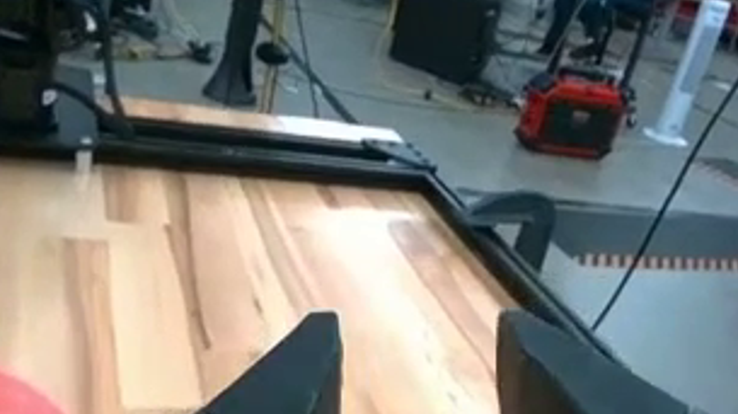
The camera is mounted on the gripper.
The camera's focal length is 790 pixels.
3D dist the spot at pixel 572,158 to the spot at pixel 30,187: 3.28 meters.
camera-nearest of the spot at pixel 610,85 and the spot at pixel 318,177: The spot at pixel 318,177.
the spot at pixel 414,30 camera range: 4.23 meters.
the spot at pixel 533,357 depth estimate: 0.09 meters.
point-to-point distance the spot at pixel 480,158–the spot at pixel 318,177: 2.65 meters.
